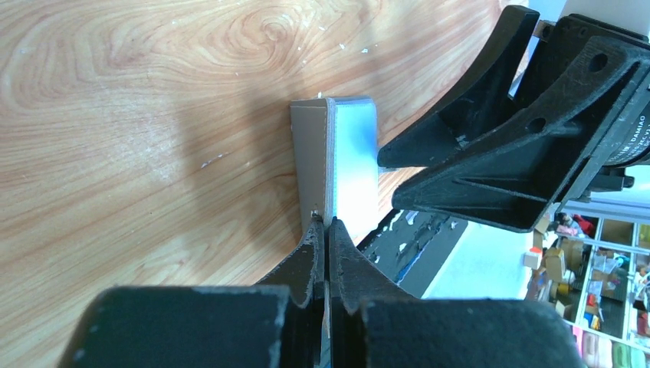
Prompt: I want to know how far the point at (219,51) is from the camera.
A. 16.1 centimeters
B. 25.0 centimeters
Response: A.

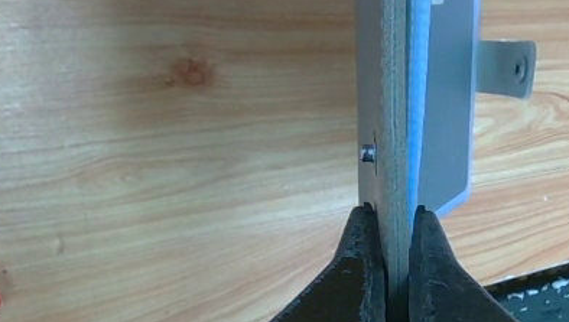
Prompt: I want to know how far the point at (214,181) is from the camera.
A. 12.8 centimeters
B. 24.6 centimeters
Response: B.

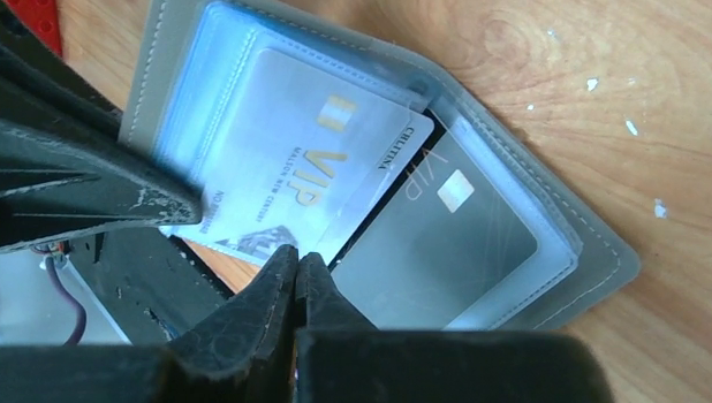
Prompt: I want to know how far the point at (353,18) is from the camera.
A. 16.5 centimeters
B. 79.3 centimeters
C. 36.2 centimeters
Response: A.

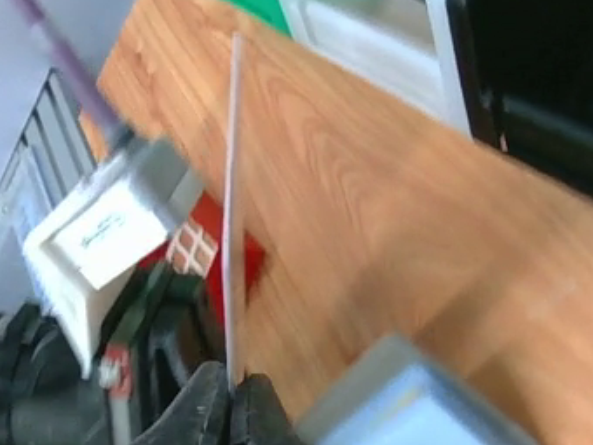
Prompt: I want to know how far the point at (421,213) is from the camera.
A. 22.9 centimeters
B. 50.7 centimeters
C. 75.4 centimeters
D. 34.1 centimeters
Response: D.

